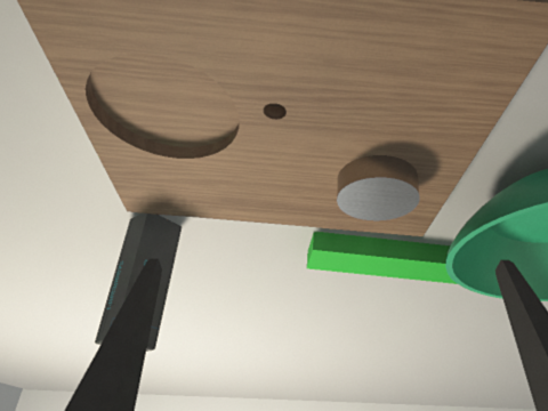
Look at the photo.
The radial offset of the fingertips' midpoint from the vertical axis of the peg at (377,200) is 5.4cm.
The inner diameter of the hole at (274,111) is 0.8cm.
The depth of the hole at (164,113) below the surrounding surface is 0.6cm.
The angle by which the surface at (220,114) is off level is 0 deg.
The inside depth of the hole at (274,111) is 0.6cm.
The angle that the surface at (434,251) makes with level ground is 90 deg.
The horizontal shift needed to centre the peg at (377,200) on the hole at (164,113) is 9.0cm.
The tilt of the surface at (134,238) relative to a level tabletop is 89 deg.
